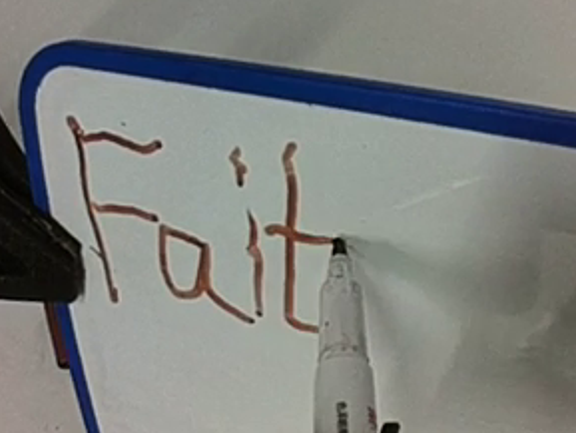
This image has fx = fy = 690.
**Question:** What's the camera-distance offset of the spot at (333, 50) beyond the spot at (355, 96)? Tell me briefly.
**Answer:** My estimate is 28.1 cm.

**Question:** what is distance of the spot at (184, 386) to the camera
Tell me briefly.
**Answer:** Its depth is about 19.7 cm.

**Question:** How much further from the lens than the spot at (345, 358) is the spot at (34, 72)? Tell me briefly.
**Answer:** The spot at (34, 72) is 5.5 cm farther back.

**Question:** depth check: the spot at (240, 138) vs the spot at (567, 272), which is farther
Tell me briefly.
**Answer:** The spot at (240, 138) is further away.

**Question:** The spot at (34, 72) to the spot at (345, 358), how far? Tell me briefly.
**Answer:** I get 11.3 cm.

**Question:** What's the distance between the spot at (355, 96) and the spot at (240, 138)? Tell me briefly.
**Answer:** About 3.0 cm apart.

